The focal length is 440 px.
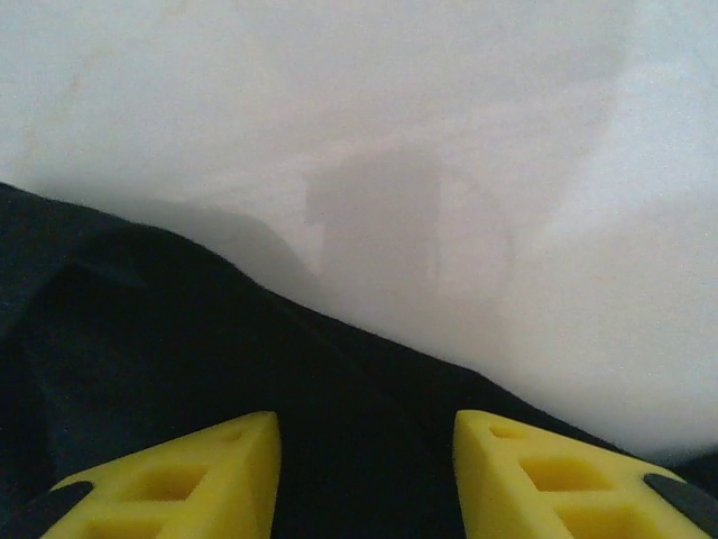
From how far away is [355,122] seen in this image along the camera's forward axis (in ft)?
0.299

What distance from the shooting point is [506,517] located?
6.2 centimetres

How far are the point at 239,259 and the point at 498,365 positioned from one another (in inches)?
2.44

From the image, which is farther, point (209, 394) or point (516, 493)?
point (209, 394)

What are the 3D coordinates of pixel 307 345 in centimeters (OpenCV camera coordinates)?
(-1.1, 1.6, 9.2)

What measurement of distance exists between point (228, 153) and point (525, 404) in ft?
0.277

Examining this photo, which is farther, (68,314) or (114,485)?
(68,314)

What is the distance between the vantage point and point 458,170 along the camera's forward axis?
92 mm

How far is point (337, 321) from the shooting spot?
9.6cm

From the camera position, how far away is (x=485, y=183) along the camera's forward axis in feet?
0.304

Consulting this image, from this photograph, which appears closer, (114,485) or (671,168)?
(114,485)

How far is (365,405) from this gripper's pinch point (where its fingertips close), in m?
0.006

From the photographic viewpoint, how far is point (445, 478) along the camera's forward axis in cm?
9.7

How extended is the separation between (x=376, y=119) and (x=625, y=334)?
72 millimetres

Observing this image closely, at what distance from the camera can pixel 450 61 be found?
0.292 feet

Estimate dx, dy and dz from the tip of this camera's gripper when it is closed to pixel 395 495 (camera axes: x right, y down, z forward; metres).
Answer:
(0.006, 0.016, 0.004)

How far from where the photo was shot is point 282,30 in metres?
0.089

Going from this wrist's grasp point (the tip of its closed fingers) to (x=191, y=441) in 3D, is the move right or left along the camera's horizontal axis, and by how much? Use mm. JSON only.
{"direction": "left", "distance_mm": 31}

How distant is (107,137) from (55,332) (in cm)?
4.3

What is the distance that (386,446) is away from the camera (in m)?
0.095

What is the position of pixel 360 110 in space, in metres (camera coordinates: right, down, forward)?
(0.000, -0.033, 0.091)

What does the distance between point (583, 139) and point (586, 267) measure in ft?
0.089

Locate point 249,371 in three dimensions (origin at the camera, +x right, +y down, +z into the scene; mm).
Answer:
(-23, 21, 92)

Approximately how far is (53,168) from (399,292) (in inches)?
3.12
